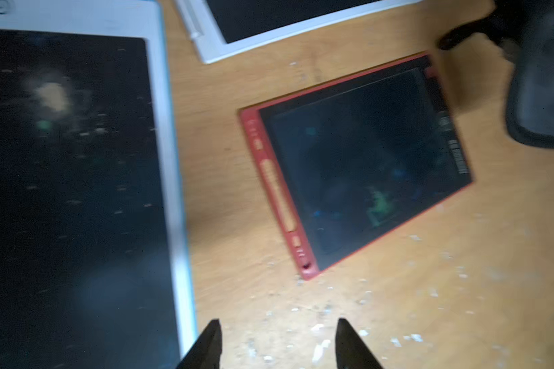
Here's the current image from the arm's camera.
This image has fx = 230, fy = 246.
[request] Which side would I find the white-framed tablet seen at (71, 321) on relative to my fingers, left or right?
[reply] left
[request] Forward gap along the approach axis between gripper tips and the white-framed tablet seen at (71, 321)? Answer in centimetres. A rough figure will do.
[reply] 4 centimetres
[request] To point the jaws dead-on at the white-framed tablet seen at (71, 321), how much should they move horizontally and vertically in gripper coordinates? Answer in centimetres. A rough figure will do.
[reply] 13 centimetres to the left, then 4 centimetres down
